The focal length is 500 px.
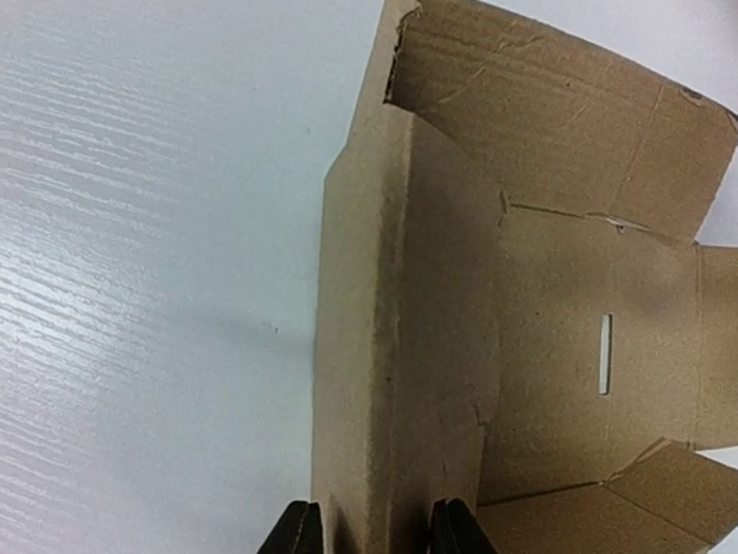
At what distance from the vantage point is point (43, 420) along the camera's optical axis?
111mm

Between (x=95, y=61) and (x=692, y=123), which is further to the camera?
(x=692, y=123)

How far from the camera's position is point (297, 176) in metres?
0.14

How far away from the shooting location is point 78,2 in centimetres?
11.8

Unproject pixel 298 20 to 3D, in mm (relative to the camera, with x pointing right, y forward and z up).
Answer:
(-22, 140, 80)

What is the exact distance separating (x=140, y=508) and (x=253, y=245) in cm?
8.1

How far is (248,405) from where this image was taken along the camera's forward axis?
0.425ft

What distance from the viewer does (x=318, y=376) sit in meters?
0.13

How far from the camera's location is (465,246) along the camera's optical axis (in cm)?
10.4

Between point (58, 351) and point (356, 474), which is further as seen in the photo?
point (58, 351)

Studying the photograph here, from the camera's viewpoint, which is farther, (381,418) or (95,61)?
(95,61)

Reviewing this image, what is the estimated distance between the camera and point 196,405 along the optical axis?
0.12 meters

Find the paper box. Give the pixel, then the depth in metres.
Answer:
(564, 328), 0.161 metres

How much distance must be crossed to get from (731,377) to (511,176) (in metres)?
0.15

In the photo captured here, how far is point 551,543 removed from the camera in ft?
0.40

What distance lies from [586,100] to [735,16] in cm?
23.9

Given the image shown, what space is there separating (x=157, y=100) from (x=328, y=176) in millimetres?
54

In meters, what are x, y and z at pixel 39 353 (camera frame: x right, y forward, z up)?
(-0.089, 0.112, -0.021)
